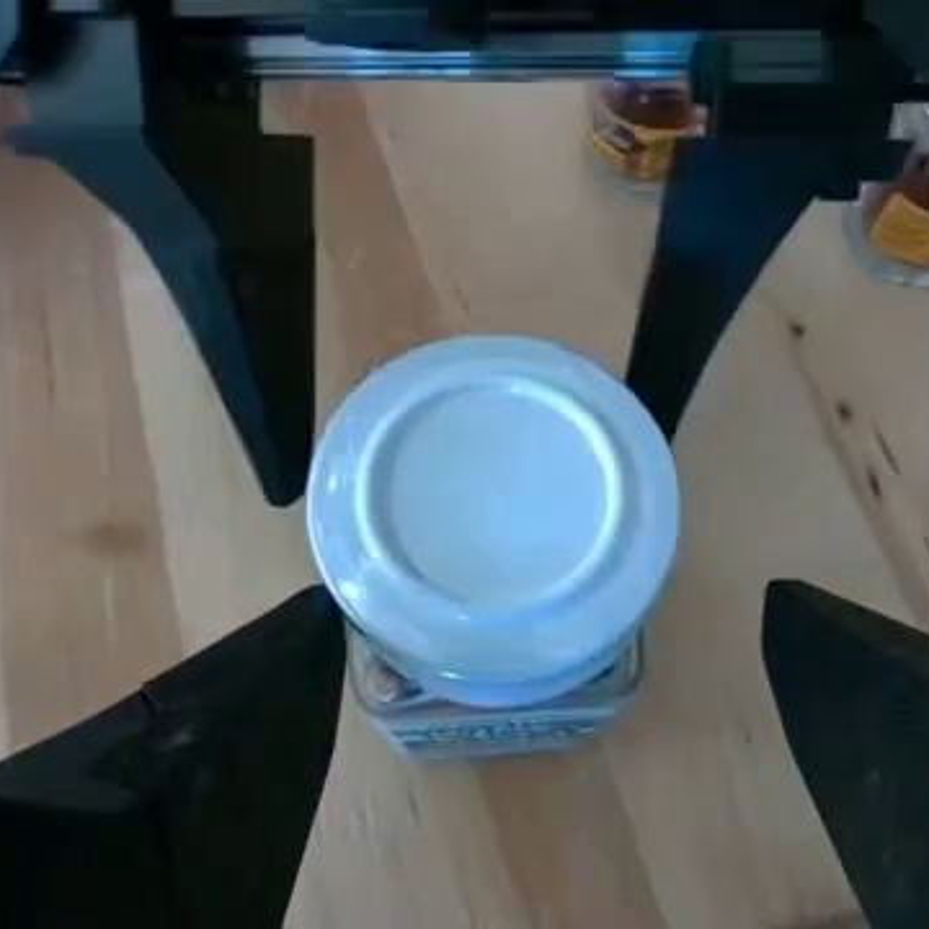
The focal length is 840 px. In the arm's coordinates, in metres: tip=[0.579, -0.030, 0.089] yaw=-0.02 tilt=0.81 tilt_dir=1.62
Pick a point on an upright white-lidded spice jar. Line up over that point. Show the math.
Upright white-lidded spice jar: pixel (496, 527)
Going straight down, the gripper lands at: (552, 617)
Offset right in the picture: about -0.006 m
Offset up in the picture: about 0.006 m
Picture right, in the arm's axes = (cos(yaw), sin(yaw)) = (cos(-0.02), sin(-0.02)) = (1.000, -0.020)
Picture up, in the arm's axes = (-sin(yaw), cos(yaw)) = (0.020, 1.000)
Move = offset right * picture right + offset up * picture up = -0.006 * (1.000, -0.020) + 0.006 * (0.020, 1.000) = (-0.006, 0.006) m
New position = tip + move = (0.579, -0.030) + (-0.006, 0.006) = (0.573, -0.024) m
Length of the move = sqrt((-0.006)^2 + 0.006^2) = 0.008 m
Lined up to begin with (within 0.02 m)? 0.008 < 0.02, so yes
